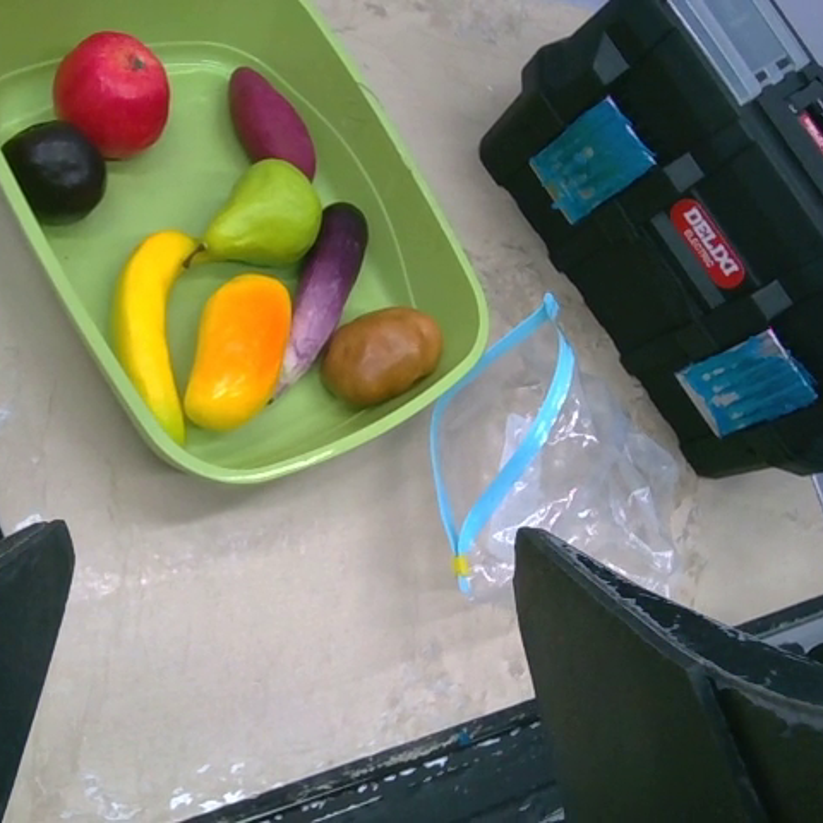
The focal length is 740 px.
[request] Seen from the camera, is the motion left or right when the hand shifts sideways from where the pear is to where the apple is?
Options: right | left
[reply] left
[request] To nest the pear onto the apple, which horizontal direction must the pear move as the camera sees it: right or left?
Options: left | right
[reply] left
